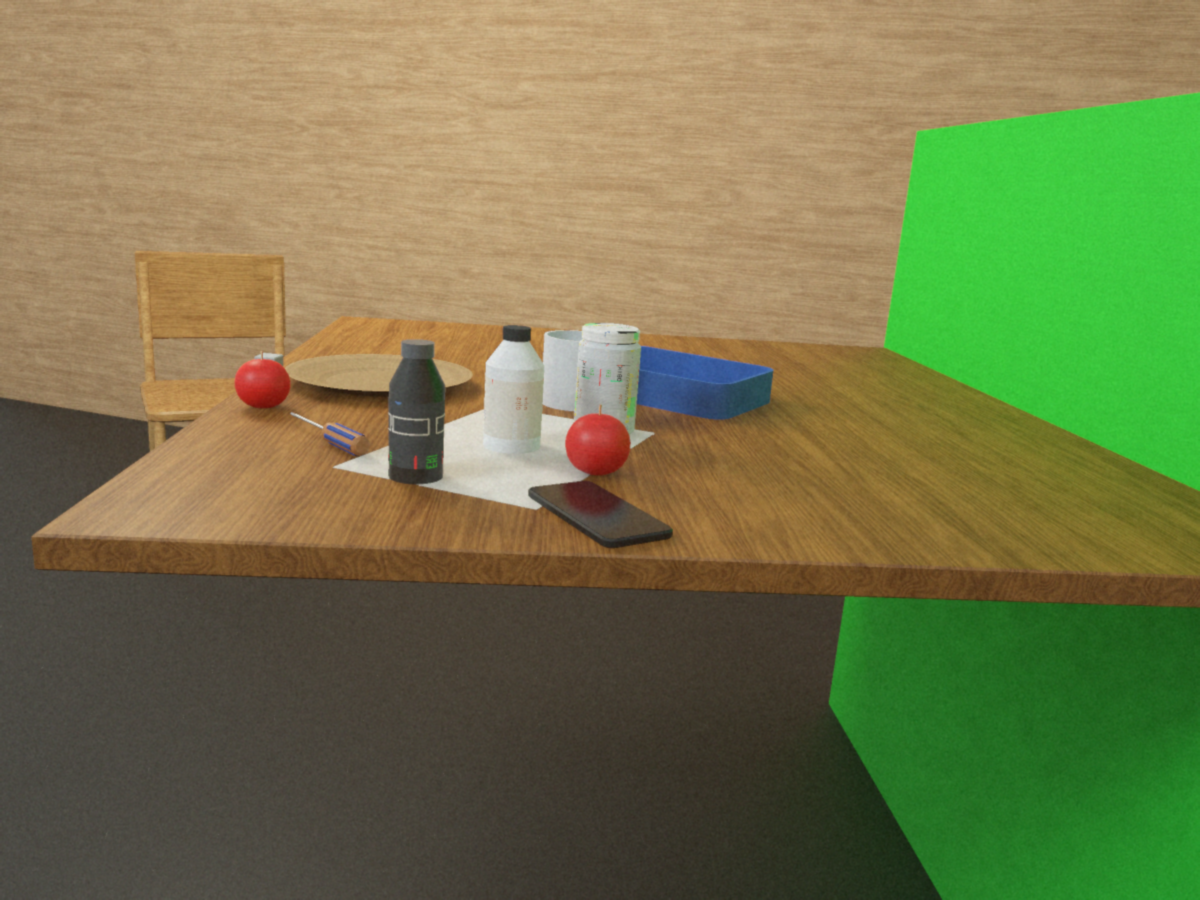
<question>Measure the tray near (697, 391) to the phone near (600, 514), straight line. Measure in centimetres. Return JSON.</question>
<answer>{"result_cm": 44.4}</answer>
<question>Measure the spot at pixel (719, 369) to the jar near (608, 372), straight line. Measure in centimetres. Return JSON.</question>
<answer>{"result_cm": 37.4}</answer>
<question>Measure the spot at pixel (1193, 253) to the bottle near (513, 394), straight line. Measure in centimetres. Return JSON.</question>
<answer>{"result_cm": 78.8}</answer>
<question>Measure the spot at pixel (247, 380) to the spot at pixel (126, 860), straight line. Measure in centimetres. Return JSON.</question>
<answer>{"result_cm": 96.8}</answer>
